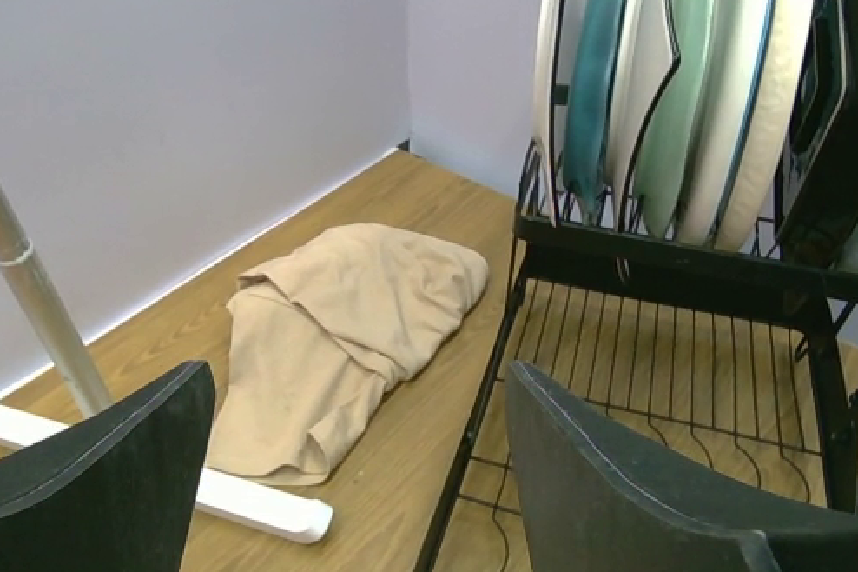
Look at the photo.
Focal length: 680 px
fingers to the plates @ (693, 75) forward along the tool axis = 23.7 centimeters
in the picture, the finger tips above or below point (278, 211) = Below
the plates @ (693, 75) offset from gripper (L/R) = Right 17.1 centimeters
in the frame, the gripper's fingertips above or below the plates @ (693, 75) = Below
